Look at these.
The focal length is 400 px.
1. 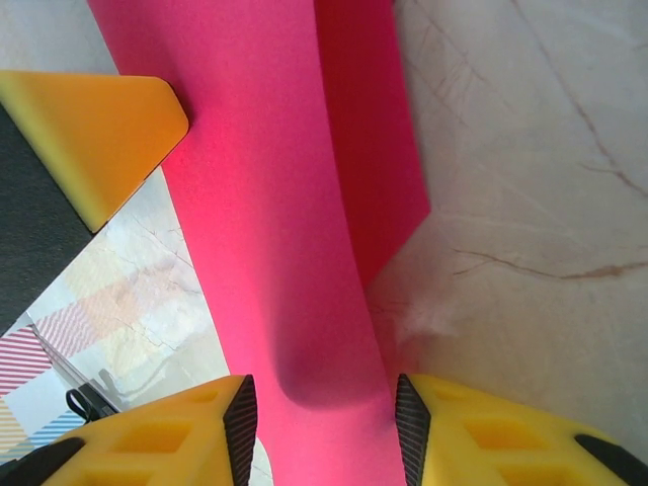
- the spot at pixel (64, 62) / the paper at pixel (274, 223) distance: 12 centimeters
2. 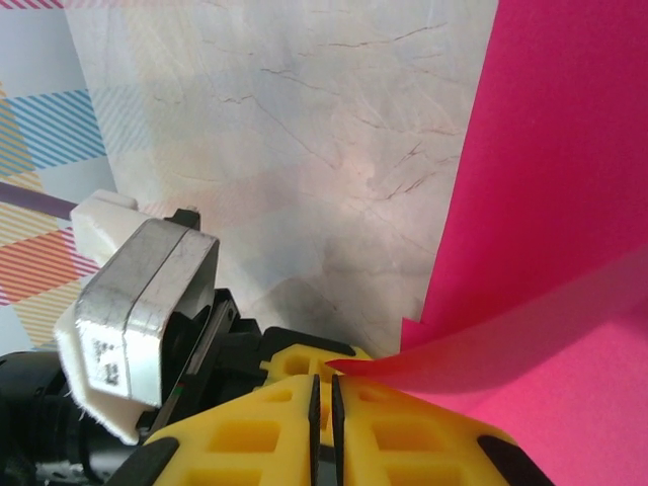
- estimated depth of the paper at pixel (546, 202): 9 centimeters
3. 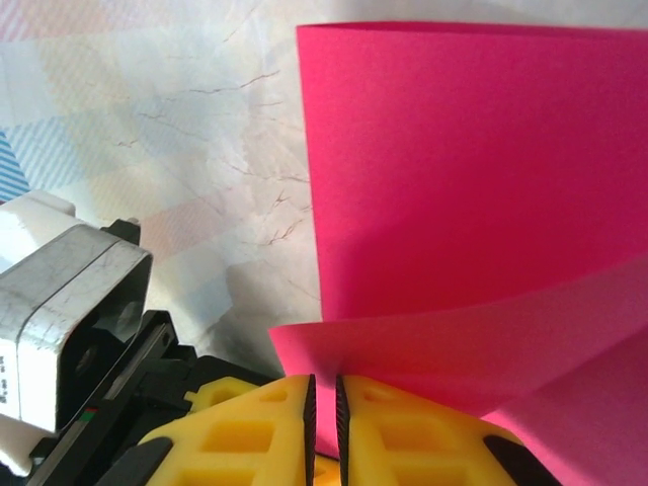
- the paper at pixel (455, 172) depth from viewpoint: 7 centimeters
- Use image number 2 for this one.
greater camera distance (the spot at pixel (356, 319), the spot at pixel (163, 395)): The spot at pixel (356, 319)
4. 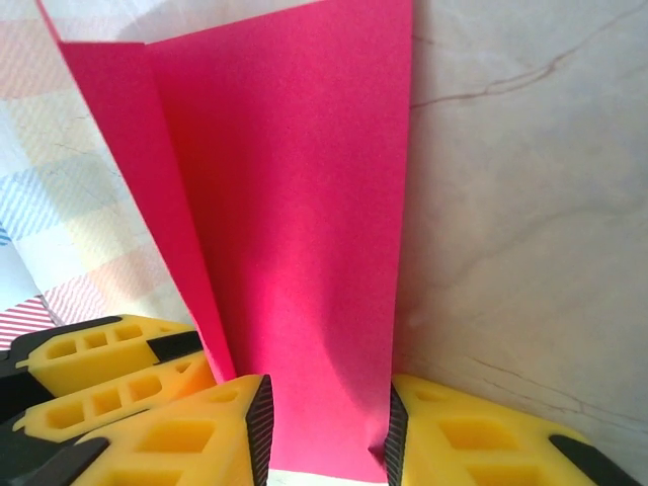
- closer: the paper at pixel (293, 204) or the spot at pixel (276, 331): The paper at pixel (293, 204)
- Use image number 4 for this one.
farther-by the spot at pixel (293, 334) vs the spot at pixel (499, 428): 4 centimeters
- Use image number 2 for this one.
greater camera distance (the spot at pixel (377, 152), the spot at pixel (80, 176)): The spot at pixel (80, 176)
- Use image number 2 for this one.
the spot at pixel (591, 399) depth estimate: 10 centimeters
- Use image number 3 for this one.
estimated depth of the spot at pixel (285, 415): 7 centimeters
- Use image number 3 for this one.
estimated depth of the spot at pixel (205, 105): 12 centimeters
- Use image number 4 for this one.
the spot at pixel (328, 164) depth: 7 centimeters
